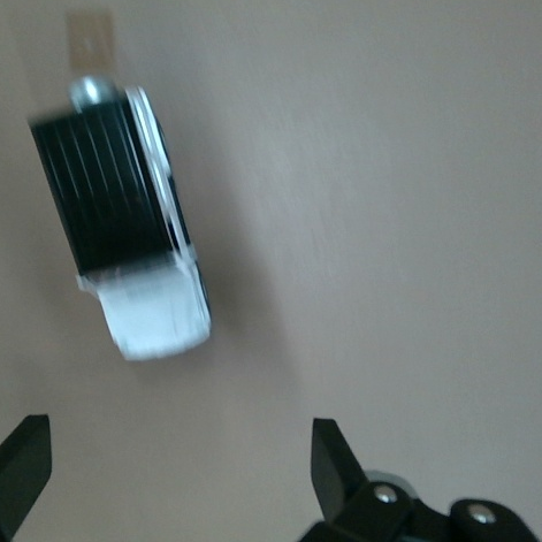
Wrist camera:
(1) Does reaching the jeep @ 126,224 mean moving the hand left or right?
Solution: left
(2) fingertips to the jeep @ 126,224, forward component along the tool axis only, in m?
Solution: 0.029 m
